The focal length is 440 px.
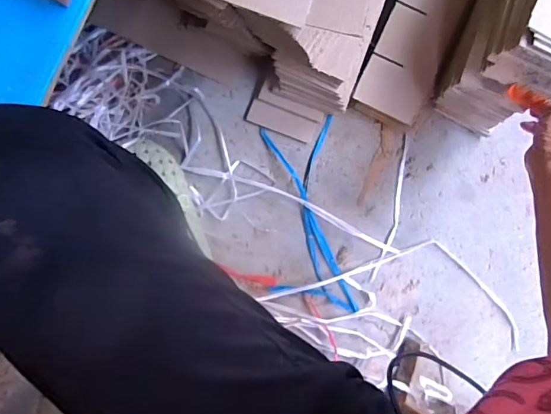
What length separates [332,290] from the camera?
26.93 inches

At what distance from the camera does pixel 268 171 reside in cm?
68.3

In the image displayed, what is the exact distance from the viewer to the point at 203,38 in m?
0.658

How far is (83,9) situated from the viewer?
382 mm

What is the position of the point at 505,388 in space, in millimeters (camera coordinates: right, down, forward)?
(137, 107, 261)

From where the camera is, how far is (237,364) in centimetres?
30.7

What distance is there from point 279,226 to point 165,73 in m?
0.285

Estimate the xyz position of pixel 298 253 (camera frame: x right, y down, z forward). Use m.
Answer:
(0.038, 0.067, 0.682)

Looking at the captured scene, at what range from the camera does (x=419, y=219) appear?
26.62 inches

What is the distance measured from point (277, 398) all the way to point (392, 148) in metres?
0.453

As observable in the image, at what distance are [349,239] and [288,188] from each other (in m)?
0.121

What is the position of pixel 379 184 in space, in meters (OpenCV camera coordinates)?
(0.165, -0.037, 0.678)

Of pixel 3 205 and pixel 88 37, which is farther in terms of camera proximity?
pixel 88 37

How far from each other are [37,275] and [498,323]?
66.9 cm

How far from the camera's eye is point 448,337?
2.277 feet

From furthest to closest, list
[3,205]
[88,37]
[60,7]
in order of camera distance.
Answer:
[88,37], [60,7], [3,205]

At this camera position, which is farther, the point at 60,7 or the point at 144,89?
the point at 144,89

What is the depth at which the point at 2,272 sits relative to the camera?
232 millimetres

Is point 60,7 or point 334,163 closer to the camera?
point 60,7

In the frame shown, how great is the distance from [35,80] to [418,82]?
1.577ft

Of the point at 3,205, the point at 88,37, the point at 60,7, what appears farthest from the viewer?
the point at 88,37

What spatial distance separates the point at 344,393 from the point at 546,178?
300 mm

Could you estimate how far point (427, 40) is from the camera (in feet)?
2.026
